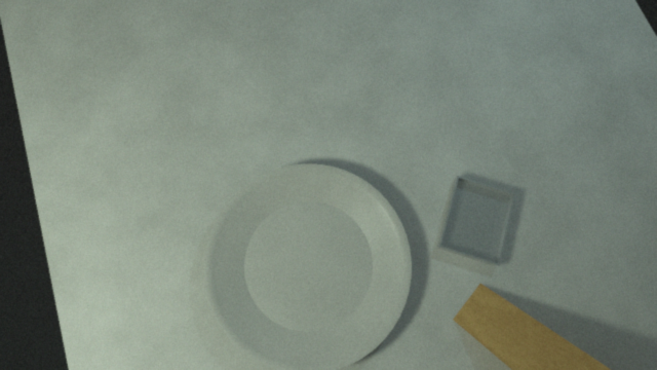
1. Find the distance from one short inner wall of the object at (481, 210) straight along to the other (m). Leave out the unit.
0.066
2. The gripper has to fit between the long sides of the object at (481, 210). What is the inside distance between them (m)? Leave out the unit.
0.052
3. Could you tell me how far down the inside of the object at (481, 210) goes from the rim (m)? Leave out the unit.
0.008
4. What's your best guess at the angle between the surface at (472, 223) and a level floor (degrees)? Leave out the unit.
0
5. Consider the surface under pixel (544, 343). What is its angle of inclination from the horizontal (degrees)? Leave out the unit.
27
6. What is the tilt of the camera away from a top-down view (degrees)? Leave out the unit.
14
